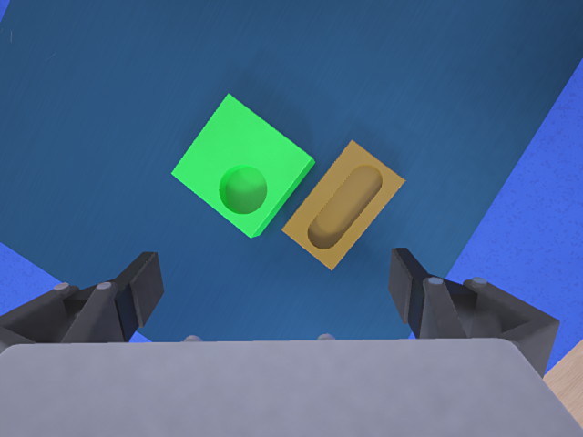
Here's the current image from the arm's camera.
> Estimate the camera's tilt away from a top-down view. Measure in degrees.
9°.
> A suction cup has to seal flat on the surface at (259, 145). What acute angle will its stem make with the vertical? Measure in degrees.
0°.
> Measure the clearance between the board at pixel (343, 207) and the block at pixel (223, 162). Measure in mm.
12mm.
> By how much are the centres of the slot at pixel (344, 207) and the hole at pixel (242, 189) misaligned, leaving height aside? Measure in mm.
69mm.
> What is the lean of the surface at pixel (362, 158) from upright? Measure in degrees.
90°.
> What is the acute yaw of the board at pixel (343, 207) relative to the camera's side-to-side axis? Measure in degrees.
52°.
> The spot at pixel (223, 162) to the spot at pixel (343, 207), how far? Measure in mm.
88mm.
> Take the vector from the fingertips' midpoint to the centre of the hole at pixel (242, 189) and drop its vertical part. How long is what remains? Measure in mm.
56mm.
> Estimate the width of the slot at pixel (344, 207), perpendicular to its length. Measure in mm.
22mm.
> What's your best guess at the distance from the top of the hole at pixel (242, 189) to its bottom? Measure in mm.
14mm.
